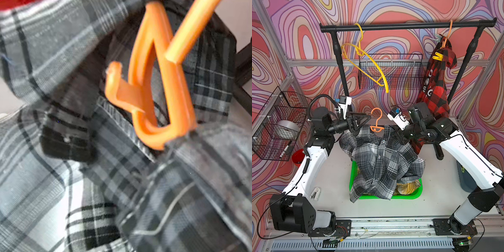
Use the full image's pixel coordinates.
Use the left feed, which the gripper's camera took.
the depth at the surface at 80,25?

0.151 m

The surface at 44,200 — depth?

0.193 m

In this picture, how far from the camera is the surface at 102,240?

0.164 m

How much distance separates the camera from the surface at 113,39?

0.158 m

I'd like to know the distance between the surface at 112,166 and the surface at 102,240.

0.038 m

